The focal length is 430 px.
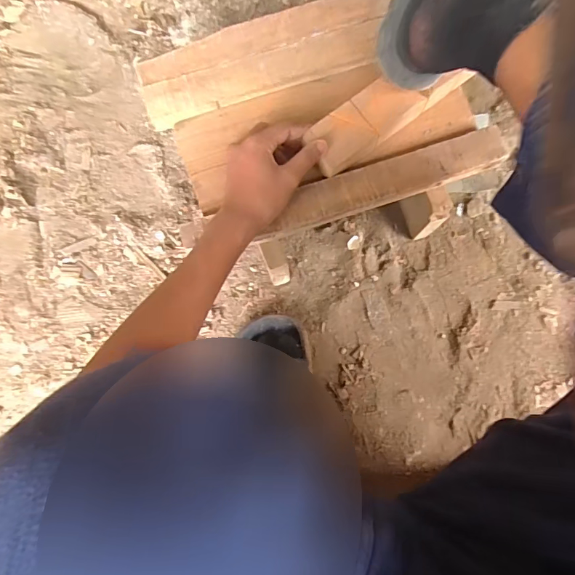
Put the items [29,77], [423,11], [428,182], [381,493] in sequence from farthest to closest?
[29,77] → [381,493] → [428,182] → [423,11]

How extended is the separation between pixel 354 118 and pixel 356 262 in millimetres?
193

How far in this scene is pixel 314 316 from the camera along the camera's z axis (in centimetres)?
56.9

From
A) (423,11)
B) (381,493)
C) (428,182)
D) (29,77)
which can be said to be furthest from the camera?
(29,77)

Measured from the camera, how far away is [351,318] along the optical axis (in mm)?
565

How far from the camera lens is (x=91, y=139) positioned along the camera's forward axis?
2.019 ft

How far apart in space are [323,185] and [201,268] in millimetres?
174

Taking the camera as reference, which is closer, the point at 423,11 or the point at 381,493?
the point at 423,11

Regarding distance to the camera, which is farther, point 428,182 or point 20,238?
point 20,238

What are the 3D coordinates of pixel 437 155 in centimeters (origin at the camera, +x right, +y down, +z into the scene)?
(16.5, -14.2, 46.4)

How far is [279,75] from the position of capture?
19.27 inches

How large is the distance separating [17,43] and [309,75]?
444 millimetres

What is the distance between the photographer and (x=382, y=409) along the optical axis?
0.555 metres

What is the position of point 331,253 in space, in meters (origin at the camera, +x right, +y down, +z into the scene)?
(0.062, -0.046, 0.588)

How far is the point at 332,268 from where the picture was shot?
585mm

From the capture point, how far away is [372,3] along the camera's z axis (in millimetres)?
486

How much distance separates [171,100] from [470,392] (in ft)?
1.670

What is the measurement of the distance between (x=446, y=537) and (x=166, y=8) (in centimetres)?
73.5

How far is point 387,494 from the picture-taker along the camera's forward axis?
0.544 metres

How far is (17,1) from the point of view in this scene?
63.7 centimetres

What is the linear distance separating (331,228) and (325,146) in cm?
16.6

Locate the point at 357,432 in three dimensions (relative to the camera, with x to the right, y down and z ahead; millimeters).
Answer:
(94, 191, 553)

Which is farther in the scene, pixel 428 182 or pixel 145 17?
pixel 145 17
